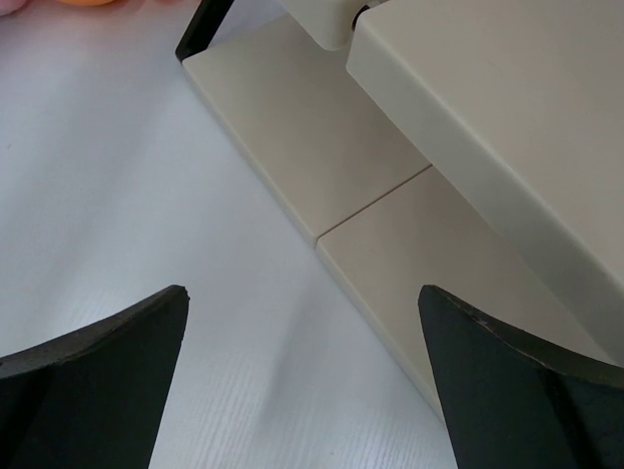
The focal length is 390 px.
Query: please estimate depth for point column 152, row 377
Answer in mm. A rough figure will do.
Result: 116 mm
Query: Is point column 3, row 272 further back in the scene than point column 579, row 238? (Y/N)
Result: Y
Query: what depth is point column 219, row 391 at
Answer in mm. A rough figure will do.
Result: 291 mm
Query: Of point column 52, row 246 and point column 411, row 448, is the latter farther from the camera? (Y/N)
Result: N
Query: what depth is point column 527, row 409 at
Answer in mm. A rough figure will do.
Result: 77 mm
